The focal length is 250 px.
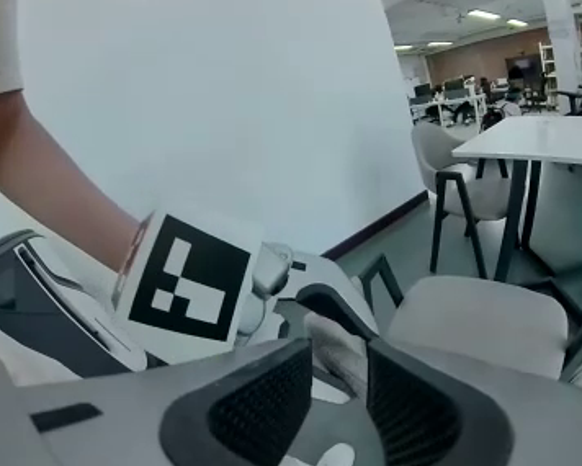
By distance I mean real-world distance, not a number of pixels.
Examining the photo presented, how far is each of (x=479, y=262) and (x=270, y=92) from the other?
1415 mm

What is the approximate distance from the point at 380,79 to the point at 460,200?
117.6cm

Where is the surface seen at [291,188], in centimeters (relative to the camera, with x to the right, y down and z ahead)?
(0.1, -27.1, 151.3)

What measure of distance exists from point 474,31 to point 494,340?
21.046 ft

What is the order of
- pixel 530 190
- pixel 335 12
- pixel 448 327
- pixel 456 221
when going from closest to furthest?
pixel 448 327 < pixel 530 190 < pixel 335 12 < pixel 456 221

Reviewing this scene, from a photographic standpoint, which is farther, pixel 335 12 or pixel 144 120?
pixel 335 12

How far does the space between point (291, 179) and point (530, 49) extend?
6.273 metres

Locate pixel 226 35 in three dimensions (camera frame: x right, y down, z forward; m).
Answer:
(-0.390, -1.050, 1.119)

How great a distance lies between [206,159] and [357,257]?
116.3cm

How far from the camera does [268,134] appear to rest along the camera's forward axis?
136.8 centimetres

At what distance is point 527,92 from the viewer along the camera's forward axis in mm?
3468

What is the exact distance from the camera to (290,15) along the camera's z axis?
1.193 metres

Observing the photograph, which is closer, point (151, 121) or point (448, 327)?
point (448, 327)

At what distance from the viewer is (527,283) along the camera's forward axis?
0.854 m

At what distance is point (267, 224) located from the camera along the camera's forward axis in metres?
1.513

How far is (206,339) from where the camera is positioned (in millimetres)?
122

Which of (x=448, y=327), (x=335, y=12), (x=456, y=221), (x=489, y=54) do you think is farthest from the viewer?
(x=489, y=54)

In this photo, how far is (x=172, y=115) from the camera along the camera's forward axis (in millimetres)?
1161

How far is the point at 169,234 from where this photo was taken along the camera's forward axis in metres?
0.119

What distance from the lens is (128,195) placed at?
118.8 centimetres

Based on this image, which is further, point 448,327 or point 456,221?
point 456,221

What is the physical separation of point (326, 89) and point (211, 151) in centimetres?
80.3

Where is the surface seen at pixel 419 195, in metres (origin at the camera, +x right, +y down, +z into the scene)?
(1.122, -0.329, 1.965)
